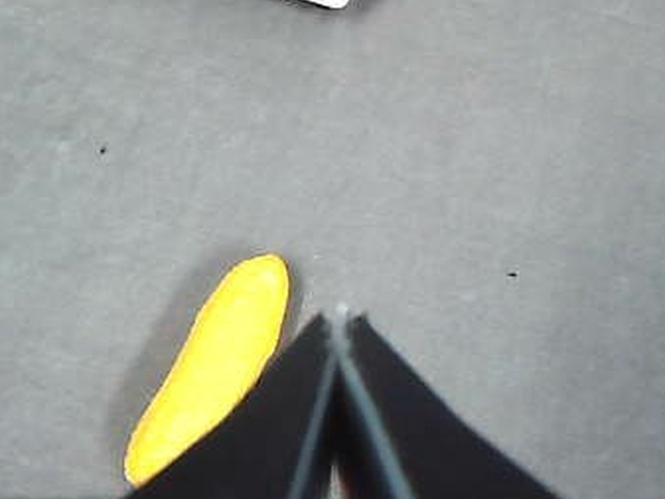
The image puts the surface at (170, 160) at a depth of 20.4 inches.
The nearer to the camera, of the surface at (506, 95) and the surface at (650, 419), is the surface at (650, 419).
In the real scene, the surface at (387, 363) and the surface at (68, 87) are separated by 18.2 inches, point to point.
From the viewpoint of this photo, the surface at (58, 381) is 18.0 inches away.
The distance between the camera and the surface at (68, 87) comes out to 20.9 inches.
Looking through the camera, the surface at (121, 405) is about 17.9 inches away.
In camera coordinates, the surface at (387, 363) has a depth of 4.4 inches.
